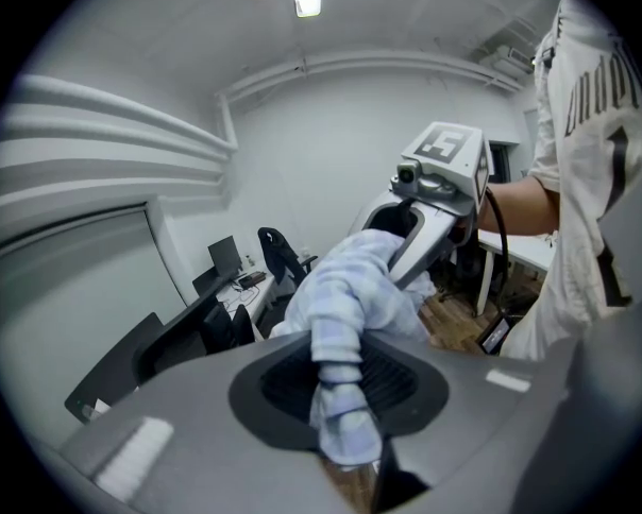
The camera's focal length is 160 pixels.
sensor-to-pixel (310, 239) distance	207 centimetres
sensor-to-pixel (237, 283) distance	152 centimetres
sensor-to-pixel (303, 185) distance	185 centimetres
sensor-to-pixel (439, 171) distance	14 centimetres
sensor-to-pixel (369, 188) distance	182 centimetres
